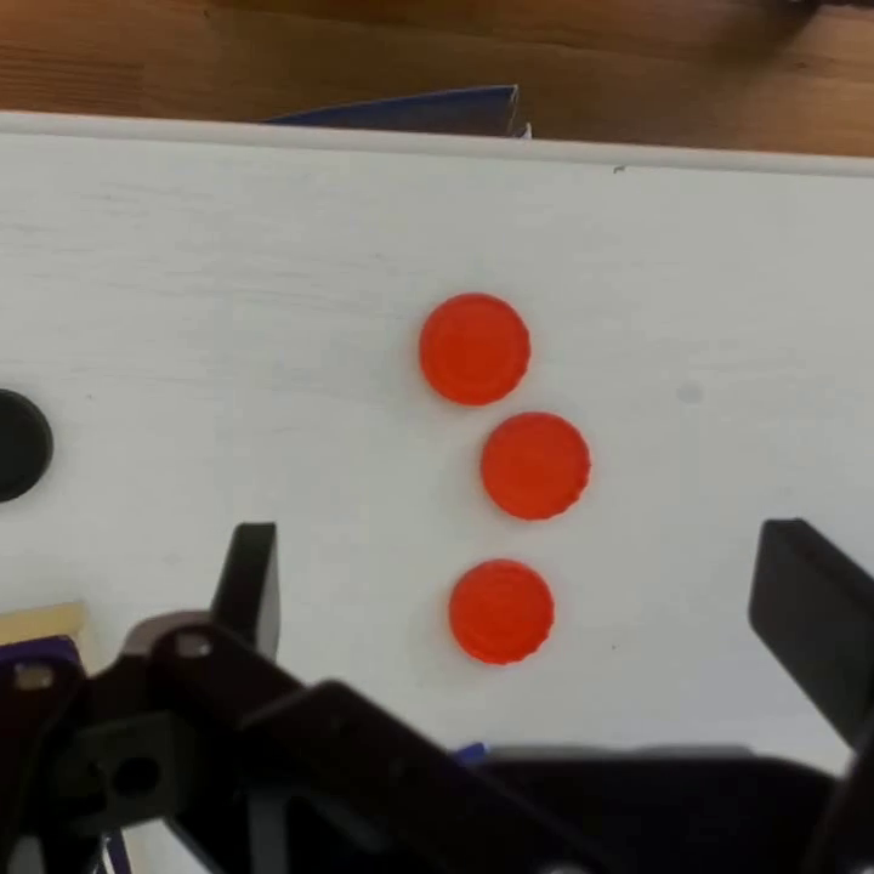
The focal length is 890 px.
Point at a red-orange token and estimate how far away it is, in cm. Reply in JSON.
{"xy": [476, 347], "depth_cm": 25.5}
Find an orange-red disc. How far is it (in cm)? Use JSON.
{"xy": [535, 463], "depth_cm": 26.2}
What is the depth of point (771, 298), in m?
0.264
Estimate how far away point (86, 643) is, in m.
0.243
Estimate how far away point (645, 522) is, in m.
0.272
